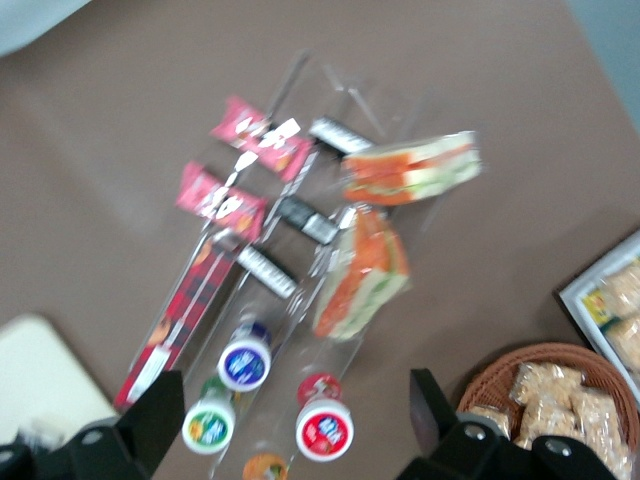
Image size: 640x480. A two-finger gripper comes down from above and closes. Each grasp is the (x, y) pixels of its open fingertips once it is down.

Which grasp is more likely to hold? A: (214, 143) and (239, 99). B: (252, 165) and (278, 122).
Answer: B

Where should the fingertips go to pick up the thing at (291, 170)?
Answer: [[250, 164], [274, 119]]

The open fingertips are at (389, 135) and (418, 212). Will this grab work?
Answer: Yes

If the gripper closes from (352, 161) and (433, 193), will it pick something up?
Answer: No

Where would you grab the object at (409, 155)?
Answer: [[421, 129], [433, 205]]

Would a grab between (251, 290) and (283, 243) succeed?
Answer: Yes

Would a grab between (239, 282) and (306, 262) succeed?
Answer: Yes

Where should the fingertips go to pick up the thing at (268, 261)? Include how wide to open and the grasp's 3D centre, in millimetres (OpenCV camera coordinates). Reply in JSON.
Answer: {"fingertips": [[254, 283], [282, 252]], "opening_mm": 52, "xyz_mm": [-68, 33, 472]}

